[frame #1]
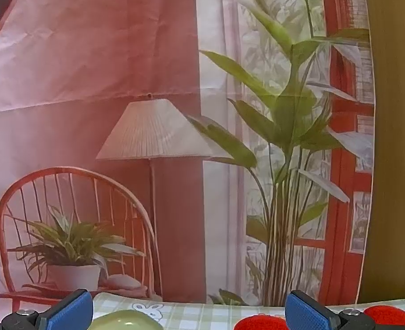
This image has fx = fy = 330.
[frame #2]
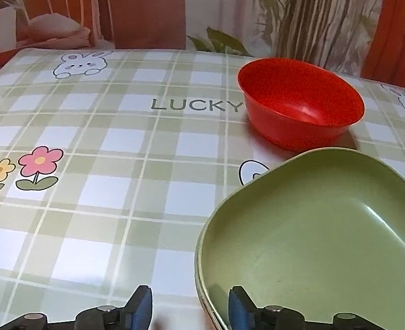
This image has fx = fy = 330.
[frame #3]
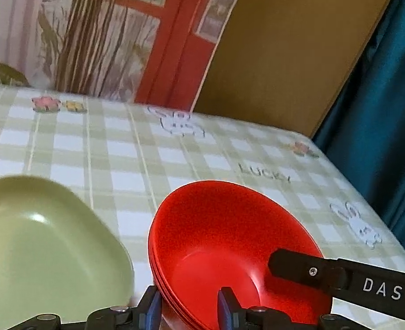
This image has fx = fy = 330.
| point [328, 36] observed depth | 23.4 inches. |
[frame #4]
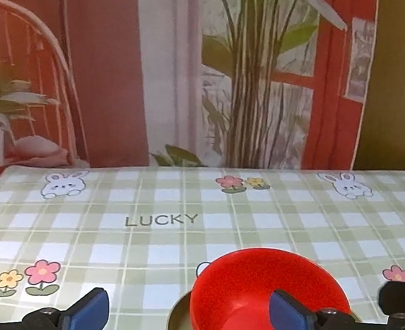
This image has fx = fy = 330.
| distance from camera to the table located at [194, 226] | 16.0 inches. |
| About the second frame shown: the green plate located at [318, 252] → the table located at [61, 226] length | 6.7 inches. |
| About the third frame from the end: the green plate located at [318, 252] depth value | 7.0 inches. |
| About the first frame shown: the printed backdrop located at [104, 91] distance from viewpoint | 25.8 inches. |
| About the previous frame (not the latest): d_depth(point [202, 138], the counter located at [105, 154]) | 4.9 inches. |
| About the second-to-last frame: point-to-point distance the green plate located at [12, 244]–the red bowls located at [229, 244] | 6.1 inches. |
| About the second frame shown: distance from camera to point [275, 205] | 7.4 inches. |
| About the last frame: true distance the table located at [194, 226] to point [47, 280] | 7.4 inches. |
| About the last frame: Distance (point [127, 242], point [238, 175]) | 8.9 inches. |
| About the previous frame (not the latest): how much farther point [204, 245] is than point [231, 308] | 3.8 inches. |
